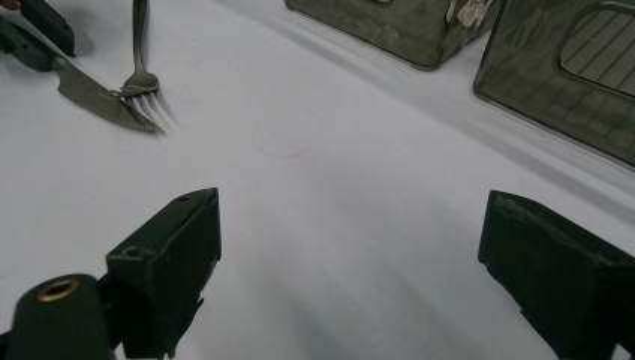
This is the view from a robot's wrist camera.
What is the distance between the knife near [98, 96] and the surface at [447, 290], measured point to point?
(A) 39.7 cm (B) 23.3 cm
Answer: (B) 23.3 cm
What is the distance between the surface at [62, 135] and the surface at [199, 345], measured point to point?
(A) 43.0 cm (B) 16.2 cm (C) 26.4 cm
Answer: (B) 16.2 cm
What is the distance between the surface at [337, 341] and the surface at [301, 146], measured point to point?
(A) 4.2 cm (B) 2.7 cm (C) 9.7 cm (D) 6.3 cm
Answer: (C) 9.7 cm
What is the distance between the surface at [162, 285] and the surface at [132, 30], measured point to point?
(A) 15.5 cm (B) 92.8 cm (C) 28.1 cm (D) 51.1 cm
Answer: (C) 28.1 cm
